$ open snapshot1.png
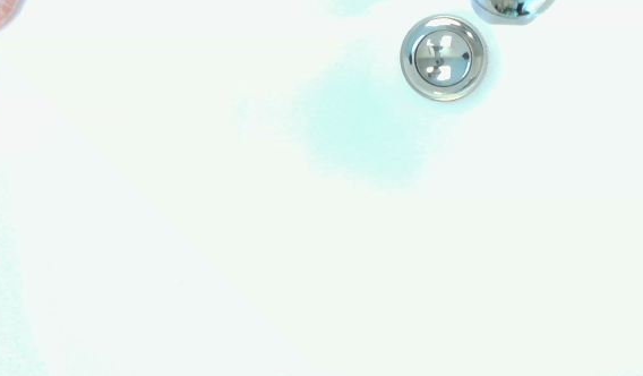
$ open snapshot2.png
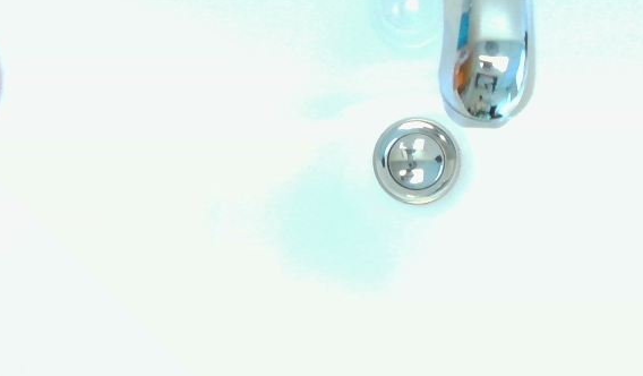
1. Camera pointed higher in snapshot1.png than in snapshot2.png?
no
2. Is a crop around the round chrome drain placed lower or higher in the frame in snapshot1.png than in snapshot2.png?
higher
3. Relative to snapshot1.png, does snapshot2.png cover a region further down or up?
up
